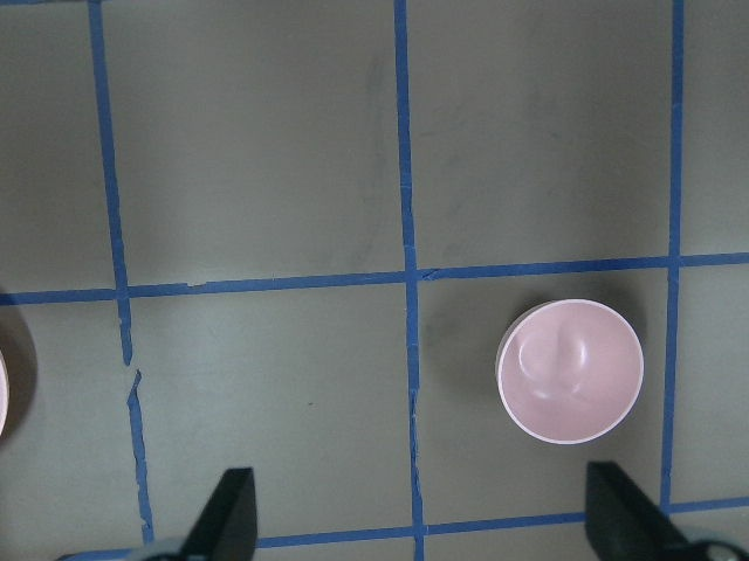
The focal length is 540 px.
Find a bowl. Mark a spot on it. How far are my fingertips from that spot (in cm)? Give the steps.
Where the fingertips would meet: at (417, 477), depth ~ 16.0 cm
Bowl: at (570, 365), depth ~ 47.8 cm
Forward = object depth - fingertip depth = 47.8 - 16.0 = 31.8 cm
Right of the fingertips ~ 15.9 cm
Down from the fingertips ~ 1.5 cm
Total distance = sqrt(forward**2 + right**2 + down**2) = sqrt(31.8**2 + 15.9**2 + 1.5**2) = 35.6 cm
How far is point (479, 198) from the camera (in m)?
0.461
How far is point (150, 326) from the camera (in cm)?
45.7
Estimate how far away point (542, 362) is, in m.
0.480
